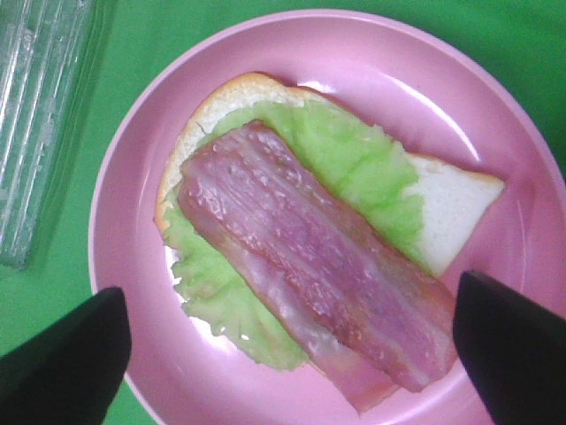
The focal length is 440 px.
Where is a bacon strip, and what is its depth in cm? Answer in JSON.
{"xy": [297, 243], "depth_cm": 18.7}
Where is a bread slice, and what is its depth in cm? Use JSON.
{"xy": [456, 195], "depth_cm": 17.9}
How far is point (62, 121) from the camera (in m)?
0.25
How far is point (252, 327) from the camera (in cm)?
19.8
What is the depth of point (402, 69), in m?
0.19
